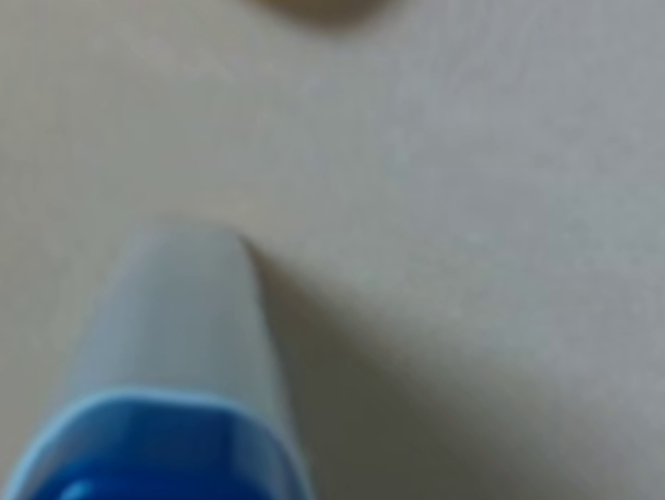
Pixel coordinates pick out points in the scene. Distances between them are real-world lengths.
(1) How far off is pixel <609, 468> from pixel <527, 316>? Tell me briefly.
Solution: About 1.6 inches apart.
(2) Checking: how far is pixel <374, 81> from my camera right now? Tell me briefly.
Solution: 10.9 inches.
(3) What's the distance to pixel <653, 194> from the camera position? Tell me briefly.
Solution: 11.3 inches or so.
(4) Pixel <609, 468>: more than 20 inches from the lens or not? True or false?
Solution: False
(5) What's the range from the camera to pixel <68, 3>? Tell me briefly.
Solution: 10.5 inches.
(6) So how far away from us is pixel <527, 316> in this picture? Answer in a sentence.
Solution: It's 11.3 inches away.
